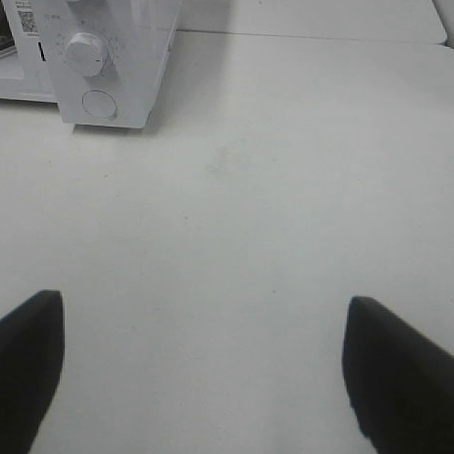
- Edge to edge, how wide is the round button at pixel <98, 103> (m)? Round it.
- 0.03 m
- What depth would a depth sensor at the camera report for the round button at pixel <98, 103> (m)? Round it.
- 0.51 m
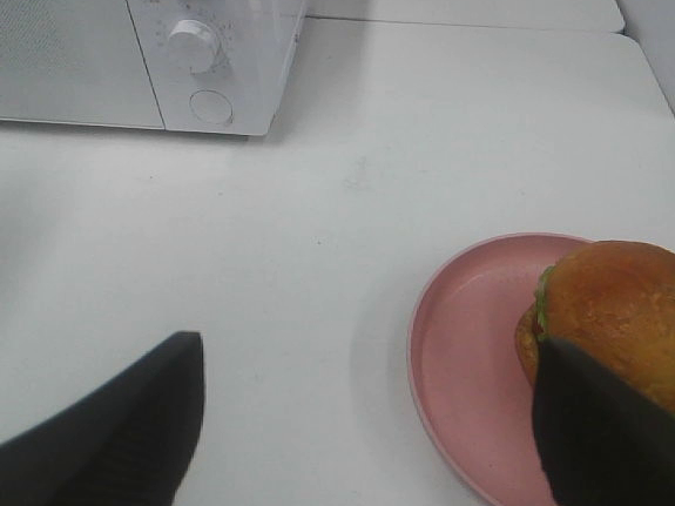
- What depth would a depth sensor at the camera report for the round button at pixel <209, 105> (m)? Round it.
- 0.50 m
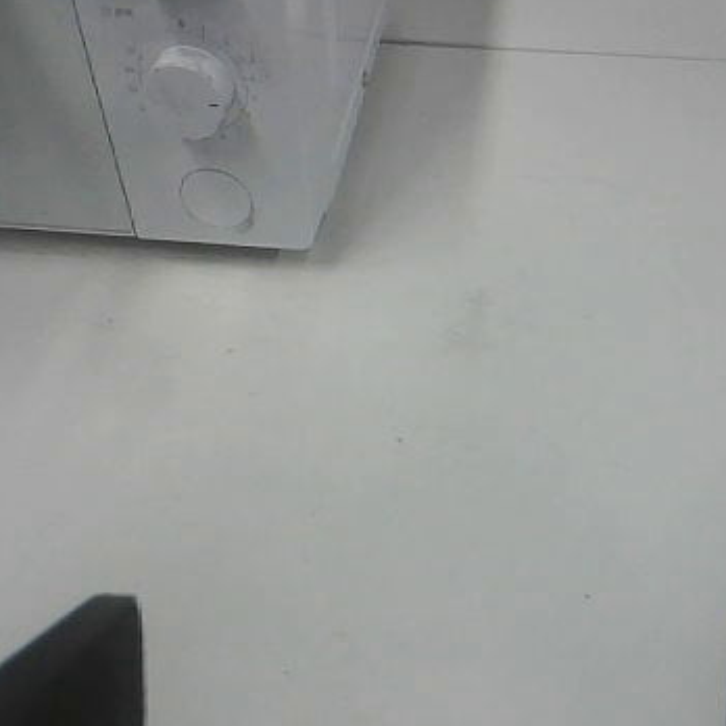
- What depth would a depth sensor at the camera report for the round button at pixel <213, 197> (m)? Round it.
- 0.51 m
